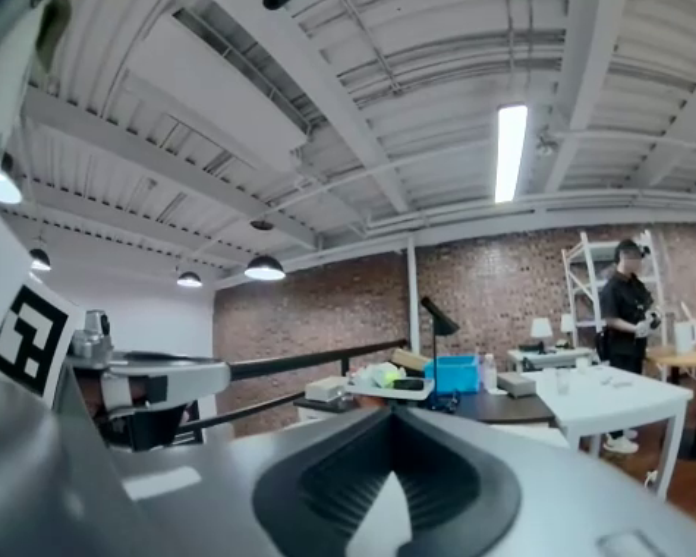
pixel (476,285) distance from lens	2636 millimeters
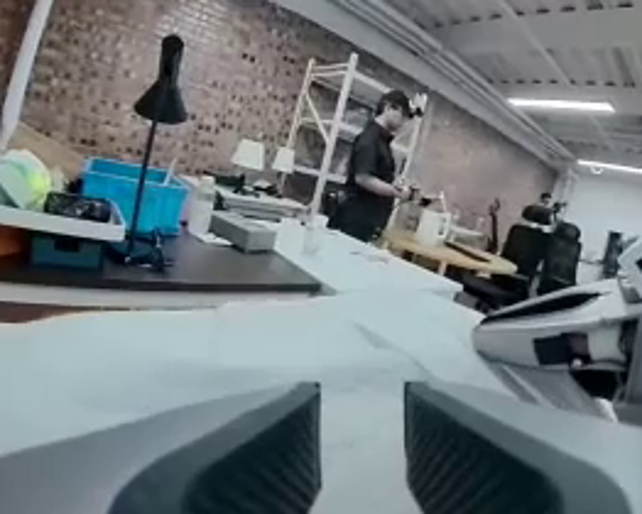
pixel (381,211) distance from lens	2151 millimeters
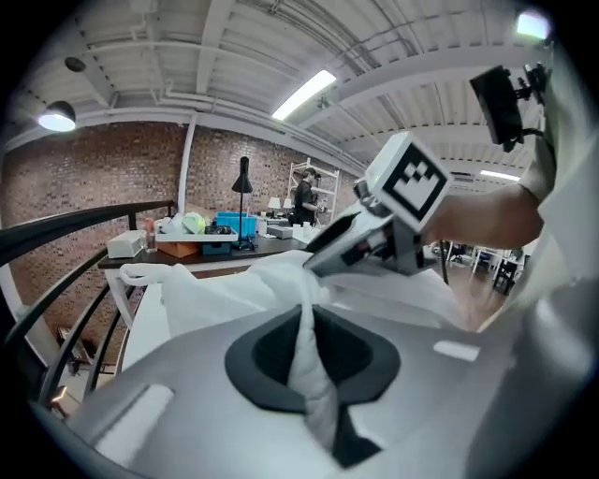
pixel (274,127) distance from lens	2378 millimeters
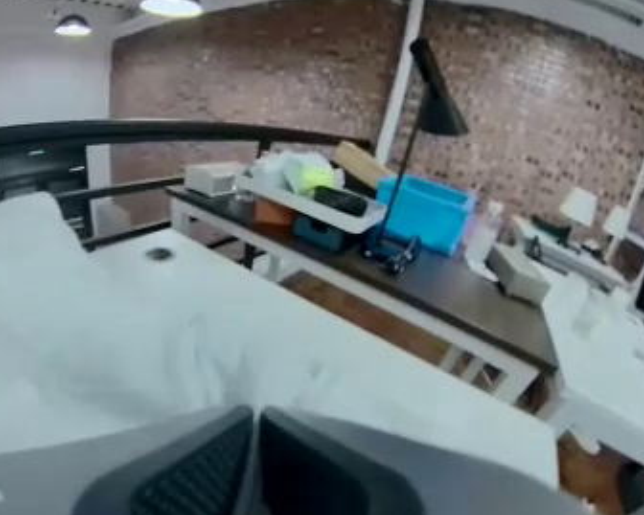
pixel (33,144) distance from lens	504 millimeters
